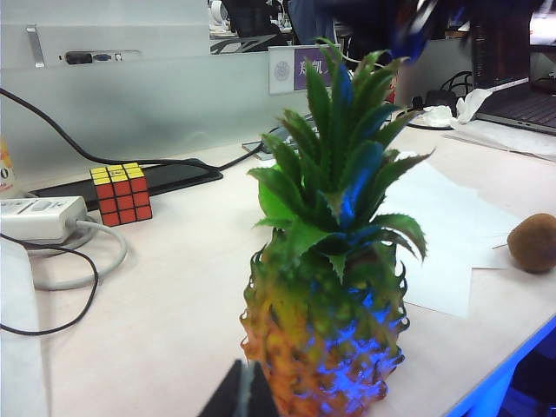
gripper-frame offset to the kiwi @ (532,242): right: 24.7 cm; down: 13.7 cm; forward: 26.1 cm
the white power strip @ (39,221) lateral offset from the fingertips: left: 24.9 cm
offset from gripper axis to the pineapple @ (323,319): right: 2.8 cm; down: 6.7 cm
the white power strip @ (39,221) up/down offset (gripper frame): down: 13.1 cm
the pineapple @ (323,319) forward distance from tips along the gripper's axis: 8.5 cm
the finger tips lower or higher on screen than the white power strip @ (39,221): lower
